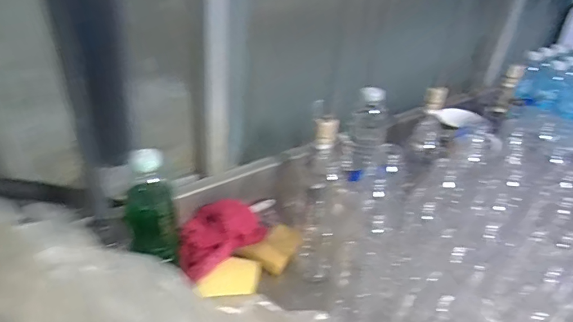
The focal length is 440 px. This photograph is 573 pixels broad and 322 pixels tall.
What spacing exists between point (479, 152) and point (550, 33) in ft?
2.135

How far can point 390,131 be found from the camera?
847mm

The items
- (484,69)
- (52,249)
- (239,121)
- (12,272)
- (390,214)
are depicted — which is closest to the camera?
(12,272)

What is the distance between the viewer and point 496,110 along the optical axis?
2.979ft

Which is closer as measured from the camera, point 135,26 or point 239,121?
point 135,26

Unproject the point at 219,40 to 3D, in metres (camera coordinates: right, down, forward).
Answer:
(-0.095, -0.171, 0.632)

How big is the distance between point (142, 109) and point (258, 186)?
0.713ft

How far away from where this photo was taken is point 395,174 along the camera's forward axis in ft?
1.937

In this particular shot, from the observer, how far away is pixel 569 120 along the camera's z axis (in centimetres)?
98.6

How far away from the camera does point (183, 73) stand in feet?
2.164

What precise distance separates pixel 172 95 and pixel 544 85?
0.847m

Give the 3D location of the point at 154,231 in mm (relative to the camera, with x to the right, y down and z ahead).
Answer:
(-163, 87, 551)

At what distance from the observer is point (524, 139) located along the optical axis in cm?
64.9

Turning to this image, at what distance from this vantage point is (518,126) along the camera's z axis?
2.270 ft

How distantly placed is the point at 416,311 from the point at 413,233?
0.106 metres

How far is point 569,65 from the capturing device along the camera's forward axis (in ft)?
3.404

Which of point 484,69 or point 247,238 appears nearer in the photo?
point 247,238

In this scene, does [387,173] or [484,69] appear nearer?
[387,173]

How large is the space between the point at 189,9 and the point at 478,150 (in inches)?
17.52

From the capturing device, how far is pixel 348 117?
0.736 m

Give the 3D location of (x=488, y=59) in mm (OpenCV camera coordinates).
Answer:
(438, -221, 966)

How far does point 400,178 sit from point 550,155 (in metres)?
0.239

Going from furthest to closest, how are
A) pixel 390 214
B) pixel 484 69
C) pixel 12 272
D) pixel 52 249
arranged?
pixel 484 69 > pixel 390 214 > pixel 52 249 > pixel 12 272
